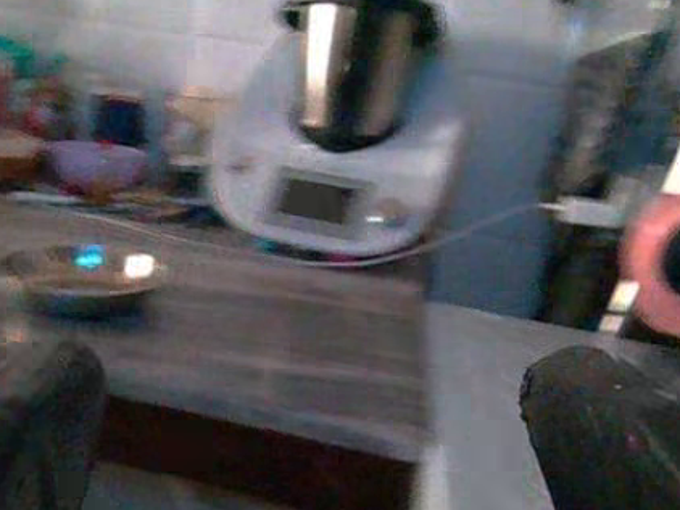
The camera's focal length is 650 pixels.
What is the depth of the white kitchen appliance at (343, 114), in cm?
83.9
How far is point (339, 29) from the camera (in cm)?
76.3
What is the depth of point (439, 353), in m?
0.565
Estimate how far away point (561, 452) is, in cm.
8.8
